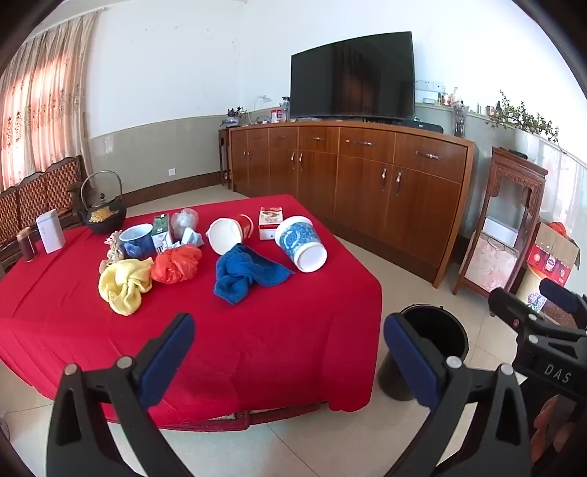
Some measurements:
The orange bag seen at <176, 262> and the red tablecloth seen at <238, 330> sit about 14 centimetres from each other.
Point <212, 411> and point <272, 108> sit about 262 centimetres from each other.
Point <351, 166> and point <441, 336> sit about 103 centimetres from each other.
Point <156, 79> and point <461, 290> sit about 348 centimetres from each other.
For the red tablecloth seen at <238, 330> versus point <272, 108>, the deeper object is point <272, 108>.
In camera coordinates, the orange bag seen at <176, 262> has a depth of 32 centimetres.
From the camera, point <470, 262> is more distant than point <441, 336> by 30 centimetres.
